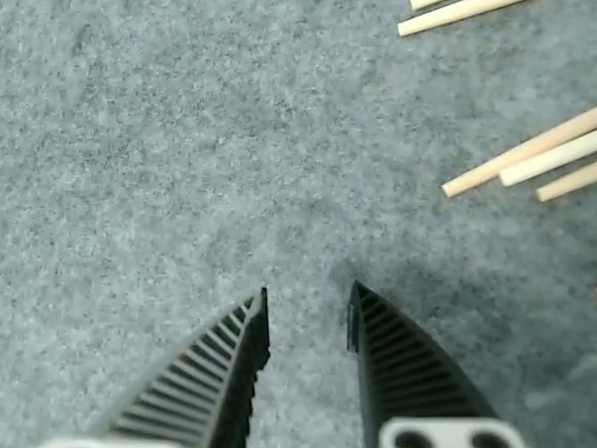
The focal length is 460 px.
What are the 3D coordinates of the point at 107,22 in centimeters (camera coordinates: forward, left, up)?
(20.7, 8.5, 9.0)

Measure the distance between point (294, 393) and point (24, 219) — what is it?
0.14m

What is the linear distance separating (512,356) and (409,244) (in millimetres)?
43

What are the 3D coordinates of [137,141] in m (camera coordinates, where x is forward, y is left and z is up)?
(0.187, 0.065, 0.033)

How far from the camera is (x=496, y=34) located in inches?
5.86

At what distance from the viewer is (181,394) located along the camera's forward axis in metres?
0.09

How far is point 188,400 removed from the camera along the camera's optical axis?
8.7 cm

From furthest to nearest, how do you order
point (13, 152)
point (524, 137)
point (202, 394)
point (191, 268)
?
point (13, 152)
point (191, 268)
point (524, 137)
point (202, 394)

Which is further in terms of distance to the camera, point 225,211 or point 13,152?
point 13,152

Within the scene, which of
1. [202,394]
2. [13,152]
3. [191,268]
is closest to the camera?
[202,394]

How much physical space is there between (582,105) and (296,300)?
4.17 inches

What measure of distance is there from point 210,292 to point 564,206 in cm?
11.6

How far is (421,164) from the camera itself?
14.7cm

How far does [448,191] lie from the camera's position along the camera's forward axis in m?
0.14

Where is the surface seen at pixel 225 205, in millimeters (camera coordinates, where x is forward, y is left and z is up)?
(167, 27, 7)

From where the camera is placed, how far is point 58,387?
0.571ft

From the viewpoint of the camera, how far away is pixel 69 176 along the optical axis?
0.19 m

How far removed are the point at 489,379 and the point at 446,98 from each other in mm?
88

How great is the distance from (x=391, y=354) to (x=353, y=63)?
107mm

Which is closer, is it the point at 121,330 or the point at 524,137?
the point at 524,137

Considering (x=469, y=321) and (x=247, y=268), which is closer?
(x=469, y=321)

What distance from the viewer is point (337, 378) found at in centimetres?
14.1

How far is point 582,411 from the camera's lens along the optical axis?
119 mm
